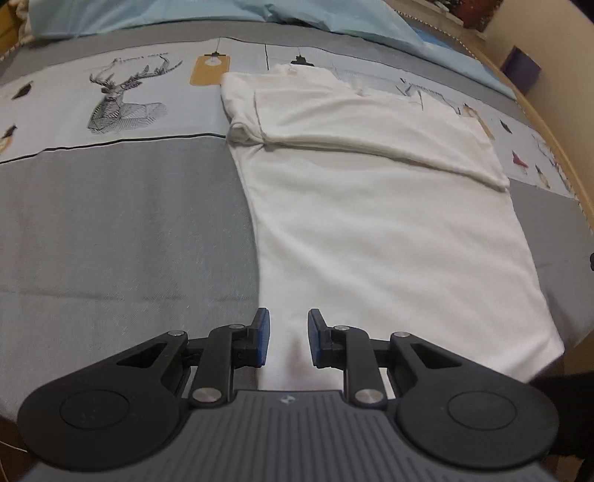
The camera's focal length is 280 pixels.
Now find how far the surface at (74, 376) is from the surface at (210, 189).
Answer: 22.0 centimetres.
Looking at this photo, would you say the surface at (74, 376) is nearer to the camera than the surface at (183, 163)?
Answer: Yes.
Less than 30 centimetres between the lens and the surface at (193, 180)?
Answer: Yes.
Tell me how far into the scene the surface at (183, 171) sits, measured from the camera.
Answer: 25.3 centimetres.
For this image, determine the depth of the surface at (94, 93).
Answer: 28.7 centimetres.
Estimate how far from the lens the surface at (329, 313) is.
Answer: 22.0 centimetres.
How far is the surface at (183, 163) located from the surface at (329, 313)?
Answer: 20.7 centimetres.
